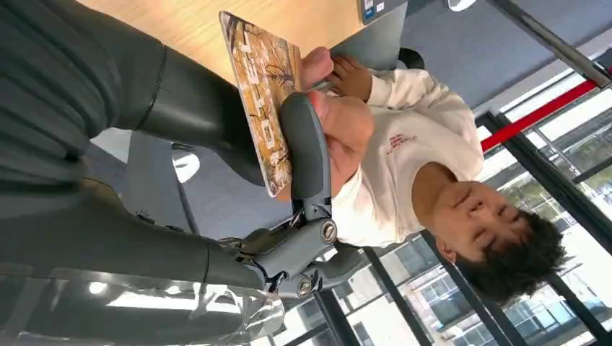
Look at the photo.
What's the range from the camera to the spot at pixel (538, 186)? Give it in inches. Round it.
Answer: about 120 inches
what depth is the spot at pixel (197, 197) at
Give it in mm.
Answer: about 2250 millimeters
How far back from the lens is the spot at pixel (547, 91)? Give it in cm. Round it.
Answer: about 349 centimeters
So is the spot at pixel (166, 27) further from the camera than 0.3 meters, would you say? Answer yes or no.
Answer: yes
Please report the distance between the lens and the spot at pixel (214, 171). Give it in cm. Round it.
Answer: about 207 centimeters
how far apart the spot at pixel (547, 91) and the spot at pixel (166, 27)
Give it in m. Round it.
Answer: about 4.29 meters
